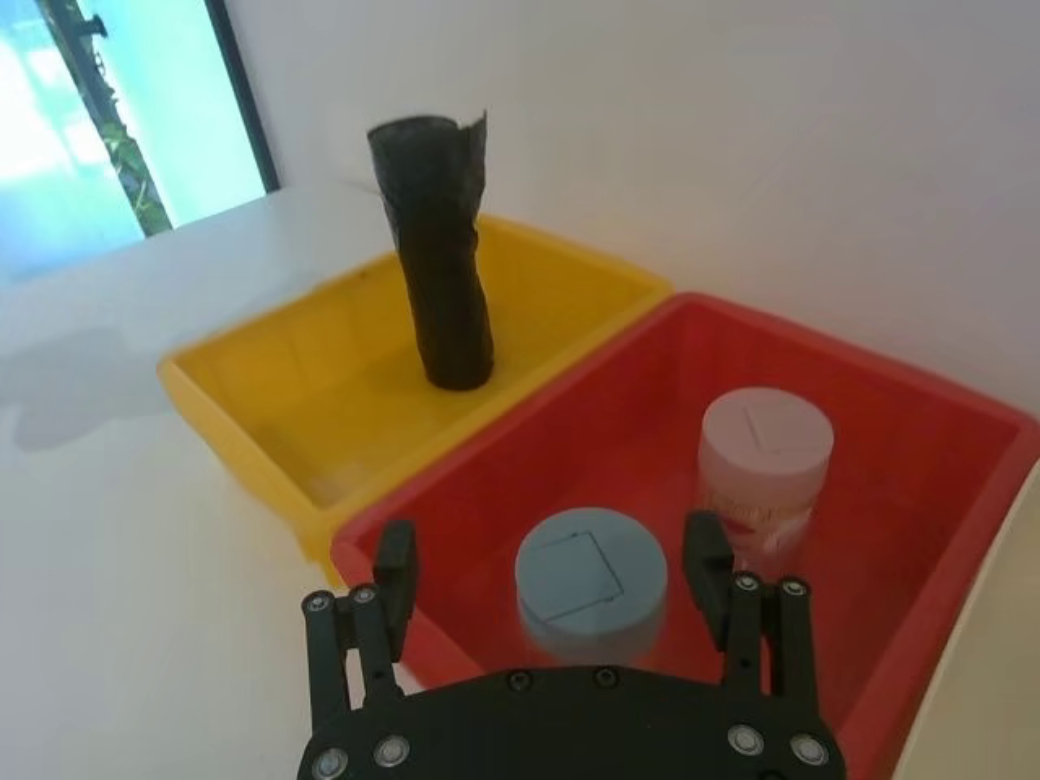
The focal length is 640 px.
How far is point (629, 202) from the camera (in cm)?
44.9
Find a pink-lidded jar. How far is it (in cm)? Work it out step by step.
Pixel: (767, 442)
Endpoints: (699, 459), (815, 498)
Apparent size = √((815 − 699)² + (498 − 459)²) = 122 px
True size ≈ 4.9 cm
Distance = focal length × true size / apparent size = 640 × 4.9 / 122 = 25.7 cm
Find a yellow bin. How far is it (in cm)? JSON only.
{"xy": [312, 397], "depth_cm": 43.4}
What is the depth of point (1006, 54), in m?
0.268
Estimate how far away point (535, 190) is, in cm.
50.9
